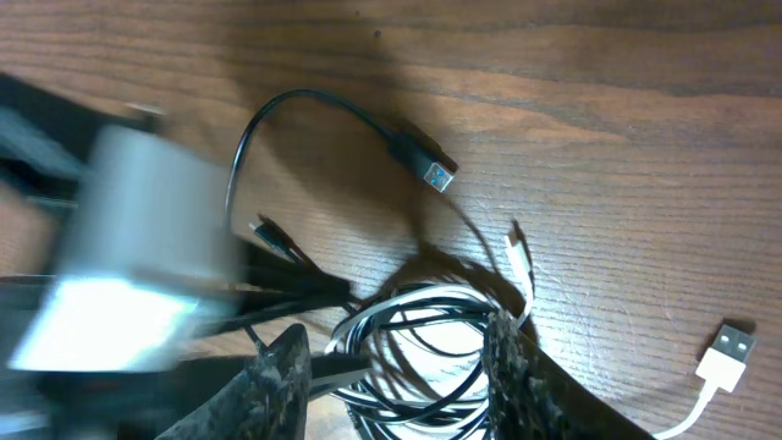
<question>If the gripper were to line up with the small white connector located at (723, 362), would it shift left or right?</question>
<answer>Right</answer>
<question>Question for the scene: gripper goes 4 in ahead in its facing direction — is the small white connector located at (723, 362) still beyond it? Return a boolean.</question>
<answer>False</answer>
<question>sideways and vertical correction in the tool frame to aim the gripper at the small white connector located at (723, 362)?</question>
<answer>Right 6.1 in, then down 2.5 in</answer>
